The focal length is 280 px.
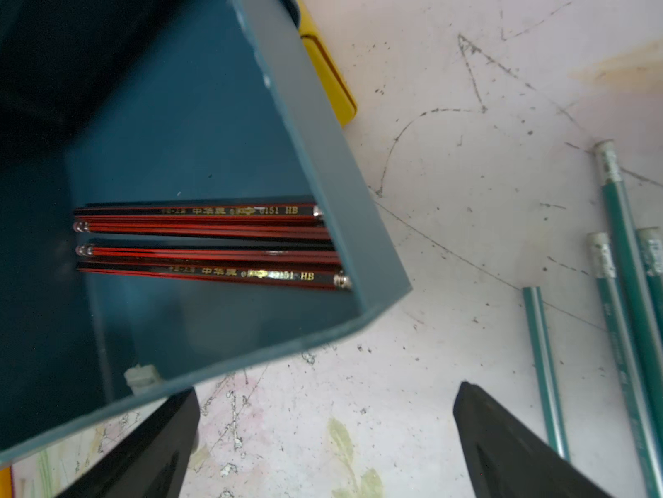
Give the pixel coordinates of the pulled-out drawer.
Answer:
[339, 194]

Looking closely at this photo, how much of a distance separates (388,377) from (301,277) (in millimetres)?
98

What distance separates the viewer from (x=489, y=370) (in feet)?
0.491

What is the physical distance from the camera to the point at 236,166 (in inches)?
5.07

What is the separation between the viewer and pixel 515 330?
5.76 inches

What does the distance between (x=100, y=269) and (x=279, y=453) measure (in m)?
0.162

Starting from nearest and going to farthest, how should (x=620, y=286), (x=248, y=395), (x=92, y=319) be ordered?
(x=620, y=286)
(x=92, y=319)
(x=248, y=395)

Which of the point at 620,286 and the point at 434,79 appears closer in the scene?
the point at 620,286

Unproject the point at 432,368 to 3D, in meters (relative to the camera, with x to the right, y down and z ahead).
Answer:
(0.057, 0.063, 0.161)

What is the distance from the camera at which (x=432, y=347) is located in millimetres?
162

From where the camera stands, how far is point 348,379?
0.594ft

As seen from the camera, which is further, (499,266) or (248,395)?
(248,395)

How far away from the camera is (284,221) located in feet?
0.378

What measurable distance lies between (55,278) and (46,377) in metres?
0.048

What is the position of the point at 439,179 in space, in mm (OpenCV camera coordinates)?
(64, -39, 168)

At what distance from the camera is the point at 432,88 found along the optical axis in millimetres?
174

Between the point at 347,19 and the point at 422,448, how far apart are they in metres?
0.269

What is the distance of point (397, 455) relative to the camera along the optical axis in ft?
0.542
